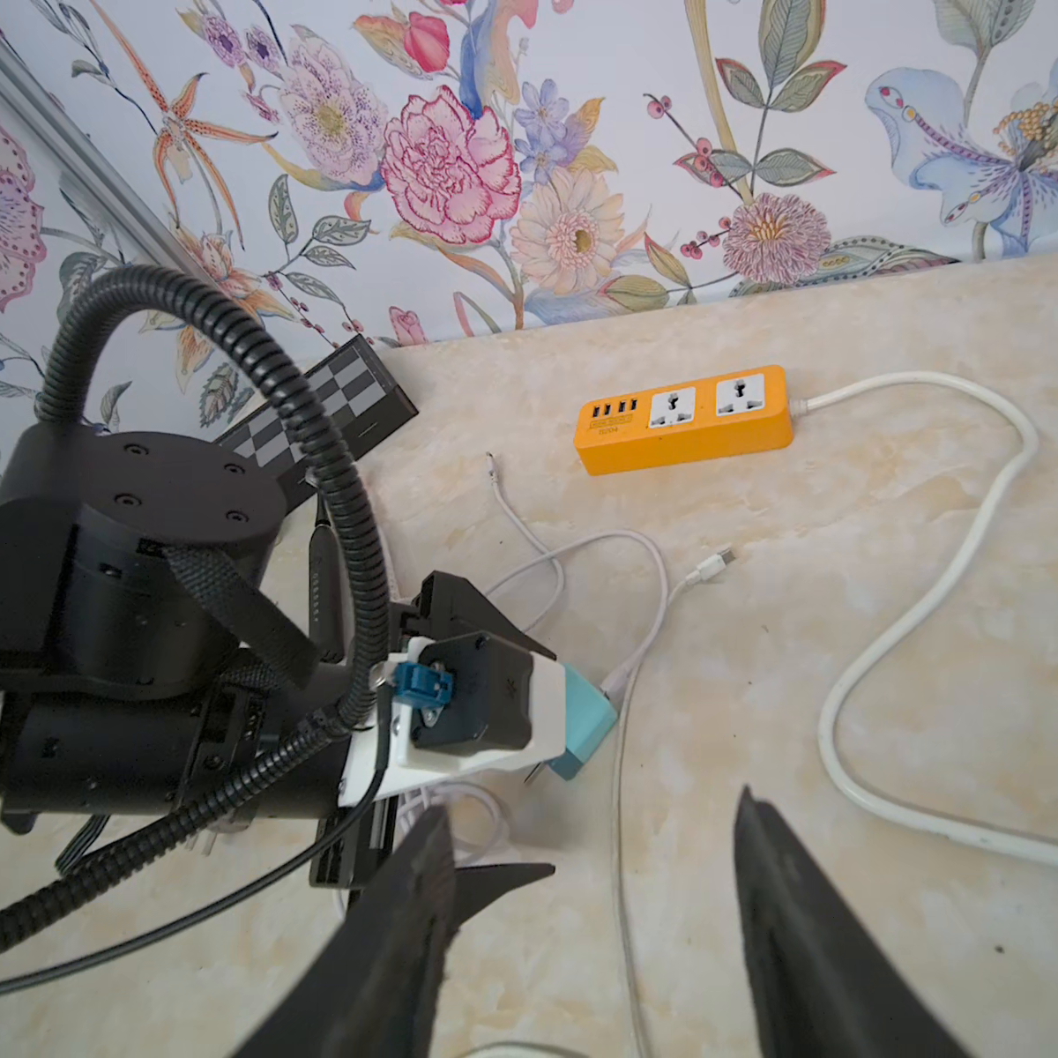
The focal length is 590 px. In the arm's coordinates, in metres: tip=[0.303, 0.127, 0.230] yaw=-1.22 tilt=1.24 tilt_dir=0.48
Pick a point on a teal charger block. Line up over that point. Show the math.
Teal charger block: at (590, 711)
Where the gripper would land: (788, 1006)
Error right in the image ~ -0.078 m
Error up in the image ~ 0.120 m
Image right, in the arm's axes = (cos(yaw), sin(yaw)) = (cos(-1.22), sin(-1.22)) = (0.344, -0.939)
Image up, in the arm's axes = (-sin(yaw), cos(yaw)) = (0.939, 0.344)
Move = error right * image right + error up * image up = -0.078 * (0.344, -0.939) + 0.120 * (0.939, 0.344) = (0.086, 0.115) m
Target = tip + move = (0.303, 0.127) + (0.086, 0.115) = (0.389, 0.242) m
Distance to move = sqrt(0.086**2 + 0.115**2) = 0.144 m
Lined up before moving (within 0.02 m)? 0.144 >= 0.02, so no
